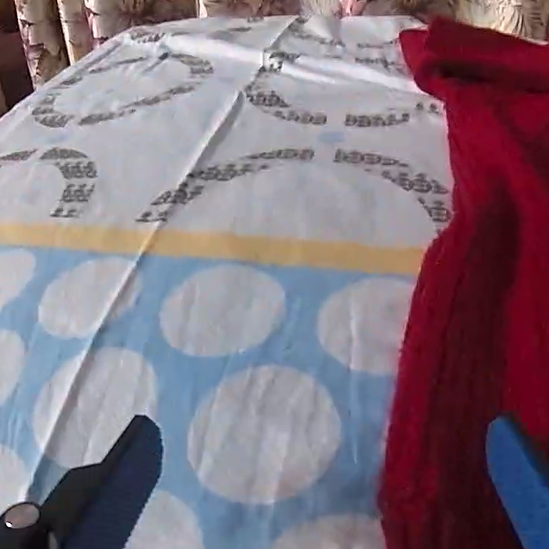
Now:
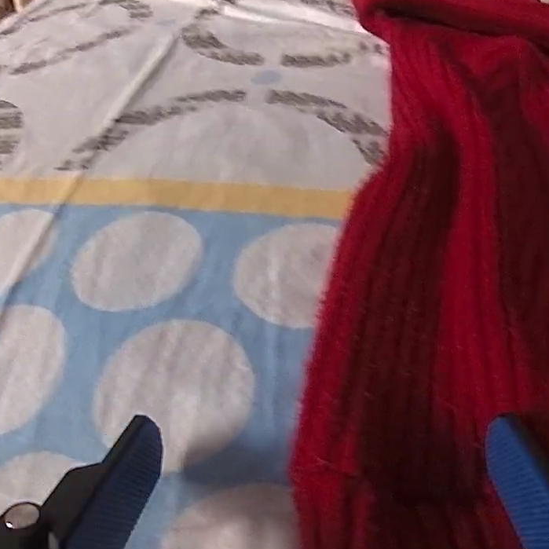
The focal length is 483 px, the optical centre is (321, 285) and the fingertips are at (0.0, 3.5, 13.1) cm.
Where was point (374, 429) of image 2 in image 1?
[452, 464]
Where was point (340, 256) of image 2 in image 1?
[415, 307]
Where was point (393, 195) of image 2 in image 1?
[458, 250]
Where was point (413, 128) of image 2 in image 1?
[473, 186]
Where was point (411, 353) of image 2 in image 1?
[483, 395]
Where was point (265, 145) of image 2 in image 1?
[337, 204]
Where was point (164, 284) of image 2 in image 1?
[251, 333]
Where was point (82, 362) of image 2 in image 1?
[174, 403]
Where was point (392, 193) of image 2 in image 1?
[458, 248]
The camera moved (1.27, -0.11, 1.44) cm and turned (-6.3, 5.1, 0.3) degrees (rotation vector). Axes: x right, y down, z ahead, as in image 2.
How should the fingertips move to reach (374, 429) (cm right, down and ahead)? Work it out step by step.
In image 1: (452, 464)
Lens distortion: too large to triangulate
Depth by eye ≈ 12.2 cm
Right of the camera ≈ 1.4 cm
Down from the camera ≈ 3.8 cm
From the fingertips = (right, down, depth) − fingertips = (1.4, 3.8, 12.2) − (0.0, 3.5, 13.1) = (1.4, 0.3, -0.9) cm
Between the fingers? yes
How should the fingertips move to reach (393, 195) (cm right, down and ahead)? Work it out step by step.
In image 1: (458, 250)
Lens distortion: too large to triangulate
Depth by eye ≈ 16.7 cm
Right of the camera = (x − centre x) × depth ÷ focal length = (393 − 321) × 16.7 ÷ 483 = 2.5 cm
Down from the camera = (y − centre y) × depth ÷ focal length = (195 − 285) × 16.7 ÷ 483 = -3.1 cm
From the fingertips = (right, down, depth) − fingertips = (2.5, -3.1, 16.7) − (0.0, 3.5, 13.1) = (2.5, -6.6, 3.6) cm
Between the fingers? no
